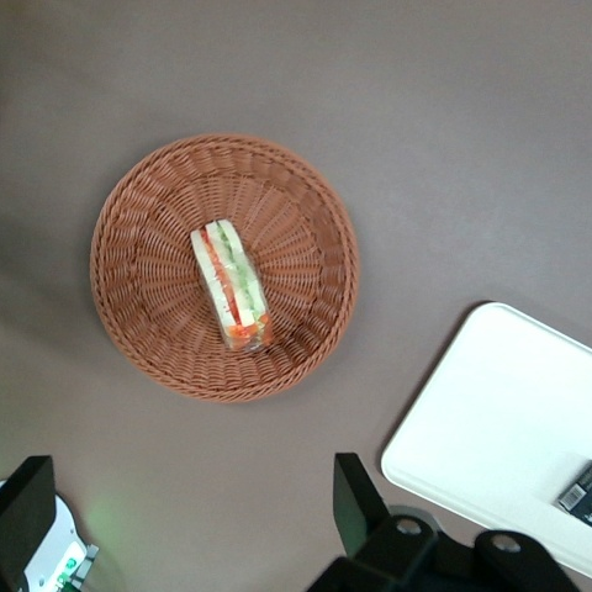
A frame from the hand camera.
Estimate the sandwich's real width, not how big it looks in the image.
=> approx. 5.1 cm
Estimate the actual length of the sandwich.
=> approx. 14.4 cm
Can you estimate how wide the basket actually is?
=> approx. 29.4 cm
Please tell me whether the tray or the sandwich is farther from the camera.
=> the tray
